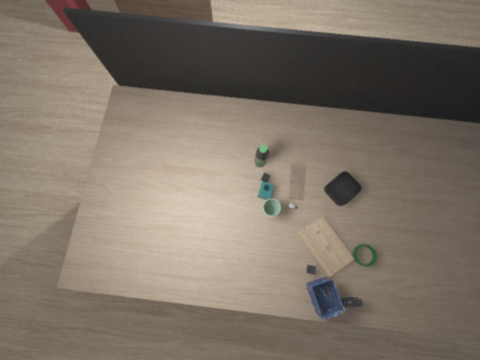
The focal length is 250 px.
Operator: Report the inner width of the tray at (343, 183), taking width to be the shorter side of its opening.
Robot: 4.5 inches
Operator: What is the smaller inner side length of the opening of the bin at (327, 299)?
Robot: 3.3 inches
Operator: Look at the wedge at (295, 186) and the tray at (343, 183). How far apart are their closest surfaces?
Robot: 3.4 inches
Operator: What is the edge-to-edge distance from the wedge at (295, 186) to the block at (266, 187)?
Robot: 2.9 inches
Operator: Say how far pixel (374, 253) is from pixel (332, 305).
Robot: 11.0 inches
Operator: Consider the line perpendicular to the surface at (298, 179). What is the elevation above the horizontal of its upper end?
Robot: 66 deg
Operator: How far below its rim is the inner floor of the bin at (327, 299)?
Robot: 2.9 inches
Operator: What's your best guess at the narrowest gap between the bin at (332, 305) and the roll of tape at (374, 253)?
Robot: 5.7 inches
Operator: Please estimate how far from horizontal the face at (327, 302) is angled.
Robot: 0 deg
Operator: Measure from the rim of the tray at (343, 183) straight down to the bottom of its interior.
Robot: 1.3 inches
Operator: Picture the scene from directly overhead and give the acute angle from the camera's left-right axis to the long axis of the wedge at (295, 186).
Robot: 82 deg
